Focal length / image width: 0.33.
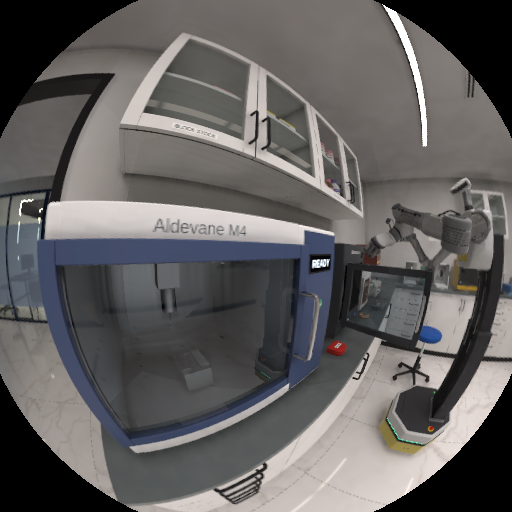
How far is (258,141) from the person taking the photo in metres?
0.465

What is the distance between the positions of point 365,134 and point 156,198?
1.857 metres

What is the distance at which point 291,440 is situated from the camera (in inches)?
7.83

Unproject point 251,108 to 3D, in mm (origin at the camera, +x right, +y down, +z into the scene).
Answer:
(-16, -514, 435)

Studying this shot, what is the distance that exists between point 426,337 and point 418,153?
1.941 meters

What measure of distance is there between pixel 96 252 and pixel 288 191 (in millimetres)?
799

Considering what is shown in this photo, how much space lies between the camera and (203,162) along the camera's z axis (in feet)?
1.578

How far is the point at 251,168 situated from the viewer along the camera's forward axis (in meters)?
0.540

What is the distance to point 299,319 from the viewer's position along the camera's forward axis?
0.307 m

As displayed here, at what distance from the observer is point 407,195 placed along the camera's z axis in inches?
68.42

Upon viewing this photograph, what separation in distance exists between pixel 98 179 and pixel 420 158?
2.818m

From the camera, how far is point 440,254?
68.7cm

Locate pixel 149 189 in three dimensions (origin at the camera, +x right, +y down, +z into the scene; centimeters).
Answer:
(-41.6, -26.0, 53.7)

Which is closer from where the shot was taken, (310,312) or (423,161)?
(310,312)

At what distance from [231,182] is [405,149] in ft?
6.614

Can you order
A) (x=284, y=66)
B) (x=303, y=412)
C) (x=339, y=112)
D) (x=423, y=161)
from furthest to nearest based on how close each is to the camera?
(x=423, y=161) → (x=339, y=112) → (x=284, y=66) → (x=303, y=412)

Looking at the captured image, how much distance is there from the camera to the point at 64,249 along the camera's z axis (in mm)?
82

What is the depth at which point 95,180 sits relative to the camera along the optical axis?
38.4cm

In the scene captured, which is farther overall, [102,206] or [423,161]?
[423,161]

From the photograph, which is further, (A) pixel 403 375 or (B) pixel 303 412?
(A) pixel 403 375

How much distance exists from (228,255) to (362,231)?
2668 mm

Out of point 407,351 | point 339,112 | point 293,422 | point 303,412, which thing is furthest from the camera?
point 407,351

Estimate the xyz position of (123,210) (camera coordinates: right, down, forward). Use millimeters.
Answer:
(-137, -47, 134)
